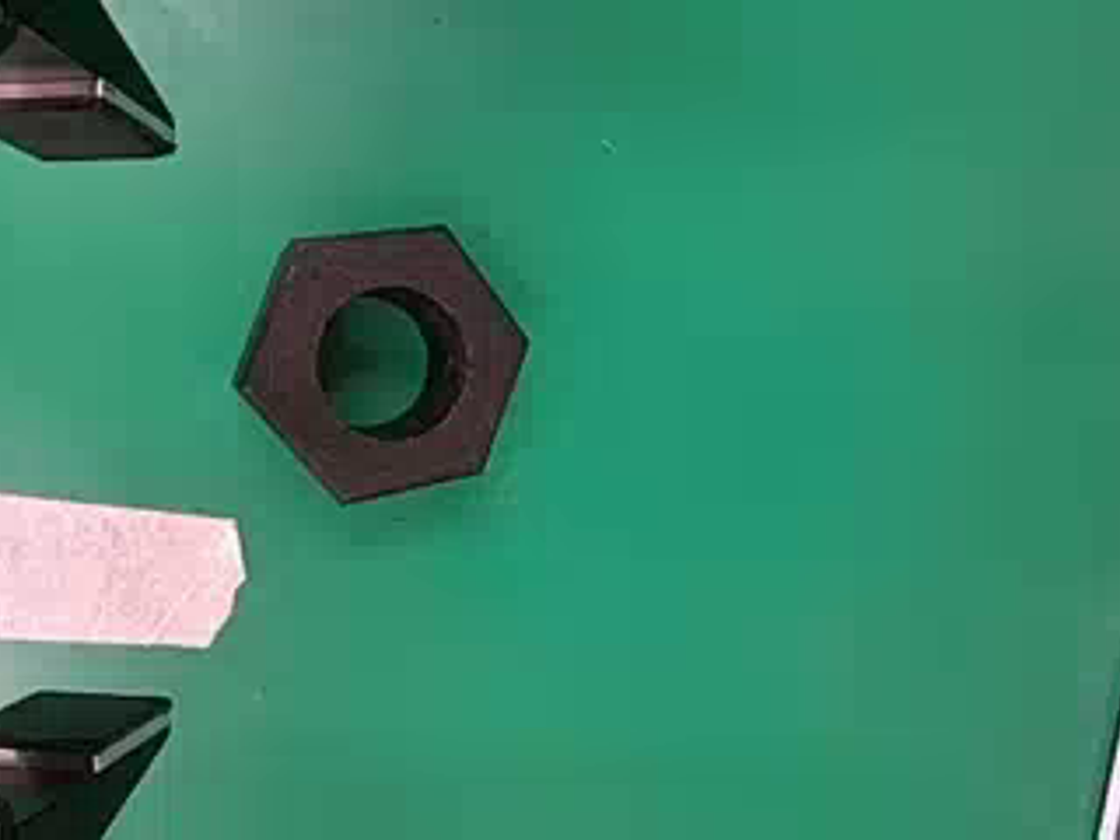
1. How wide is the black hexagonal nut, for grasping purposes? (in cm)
~8.5 centimeters
